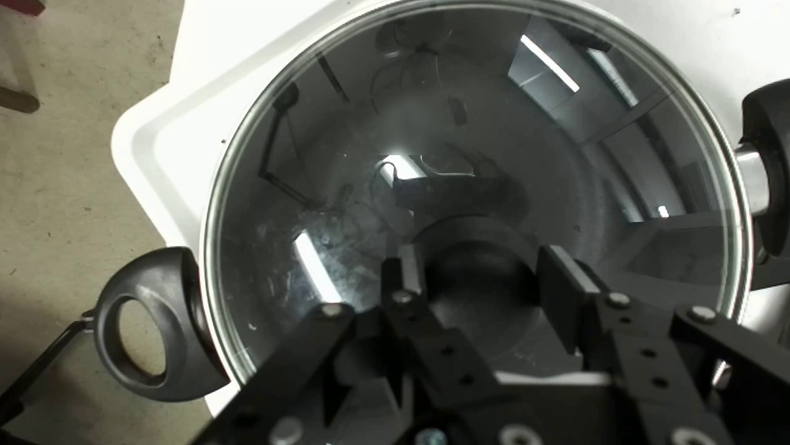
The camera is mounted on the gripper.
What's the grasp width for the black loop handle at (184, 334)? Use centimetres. 5.7 cm
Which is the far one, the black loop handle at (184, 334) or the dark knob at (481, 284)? The black loop handle
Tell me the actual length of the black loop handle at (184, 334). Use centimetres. 8.7 cm
